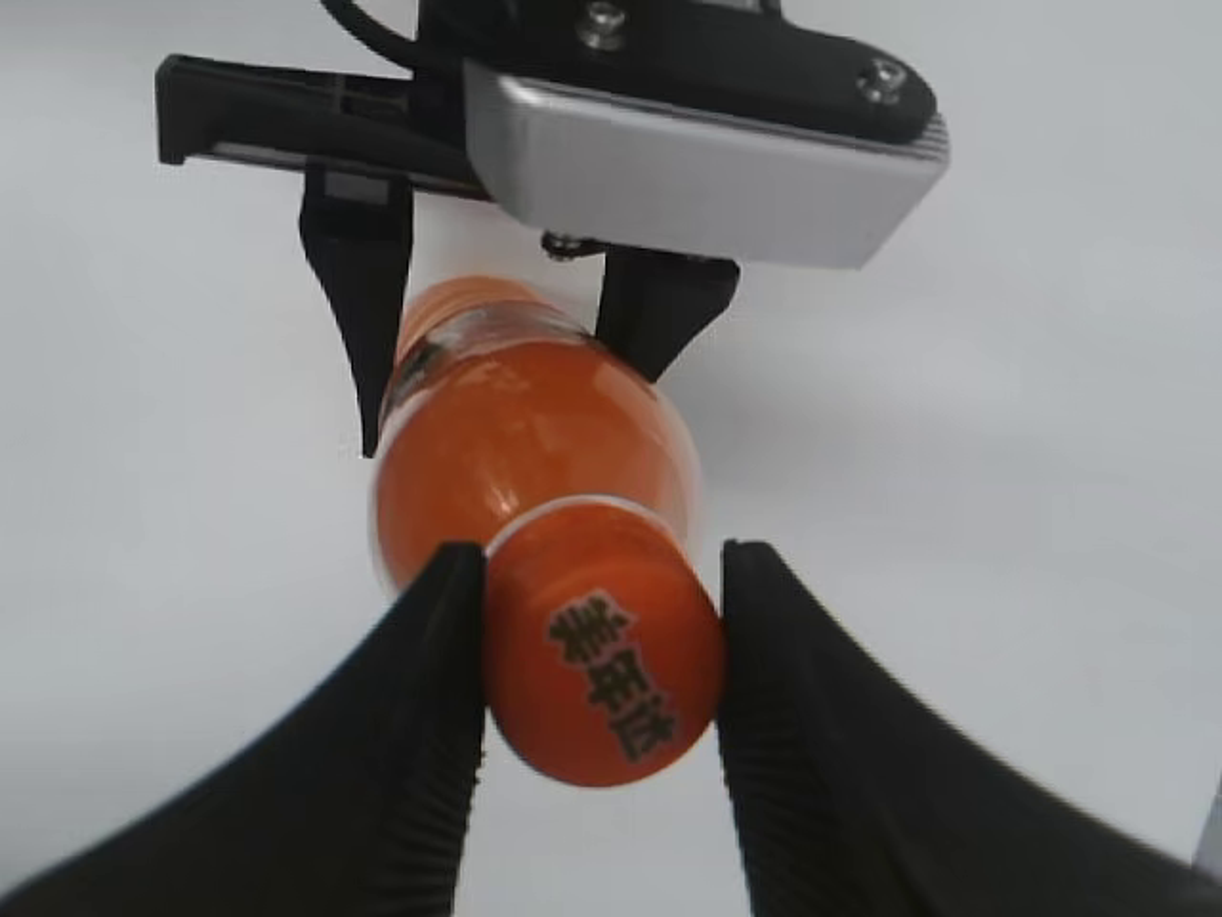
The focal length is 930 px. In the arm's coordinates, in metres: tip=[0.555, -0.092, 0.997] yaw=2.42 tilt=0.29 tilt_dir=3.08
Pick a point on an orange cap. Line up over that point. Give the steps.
Orange cap: at (602, 669)
Where the gripper would land: (606, 620)
Error right in the picture: about -0.004 m
Error up in the picture: about 0.000 m
Picture right, in the arm's axes = (cos(yaw), sin(yaw)) = (cos(2.42), sin(2.42)) = (-0.751, 0.661)
Picture up, in the arm's axes = (-sin(yaw), cos(yaw)) = (-0.661, -0.751)
Move = error right * picture right + error up * picture up = -0.004 * (-0.751, 0.661) + 0.000 * (-0.661, -0.751) = (0.003, -0.003) m
Target = tip + move = (0.555, -0.092) + (0.003, -0.003) = (0.558, -0.095) m
Distance to move = sqrt(0.003^2 + (-0.003)^2) = 0.004 m
Lined up to begin with (within 0.02 m)? 0.004 < 0.02, so yes
